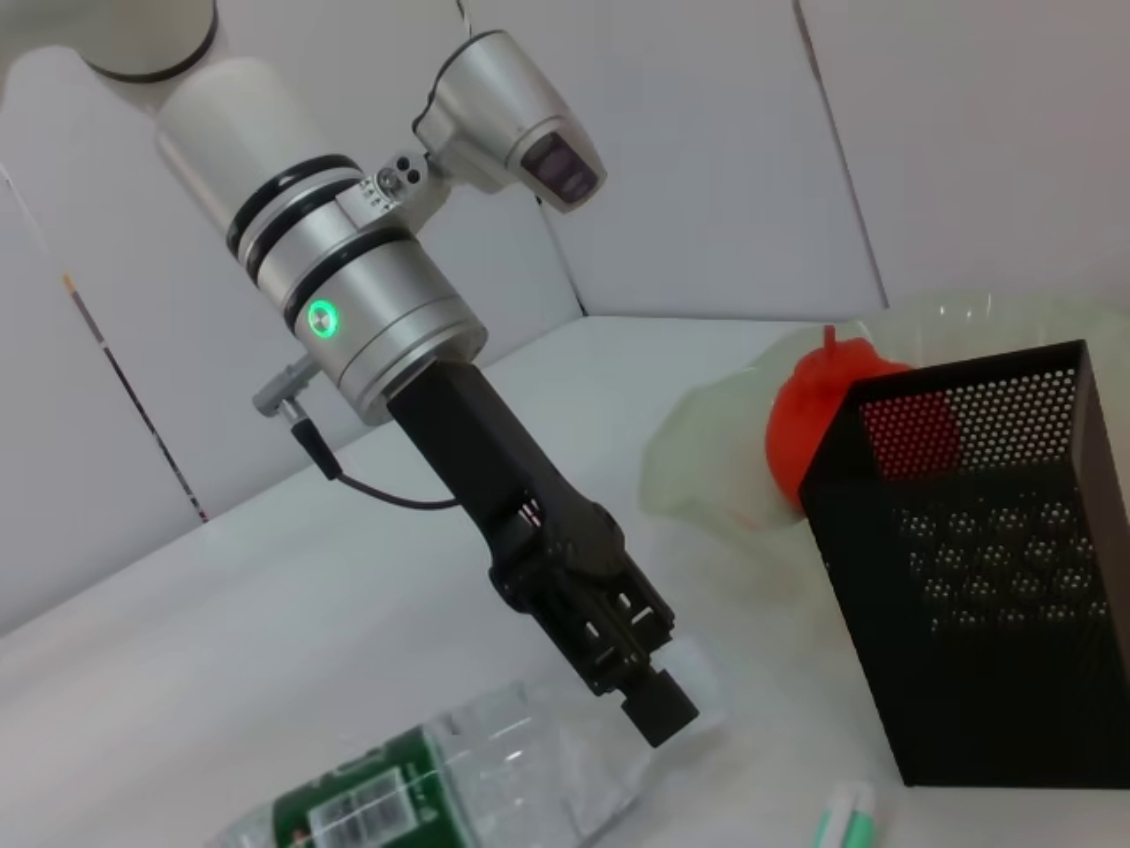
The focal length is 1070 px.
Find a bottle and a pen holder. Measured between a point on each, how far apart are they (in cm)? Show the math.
Bottle: at (414, 790), depth ≈ 35.1 cm
Pen holder: at (963, 499), depth ≈ 28.8 cm
Offset across the image ≈ 18.5 cm
Depth offset = 35.1 - 28.8 = 6.3 cm
Distance = √(offset across the image² + depth offset²) = √(18.5² + 6.3²) = 19.5 cm
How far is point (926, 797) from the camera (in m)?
0.336
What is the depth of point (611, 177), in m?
0.892
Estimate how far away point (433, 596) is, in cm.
60.5
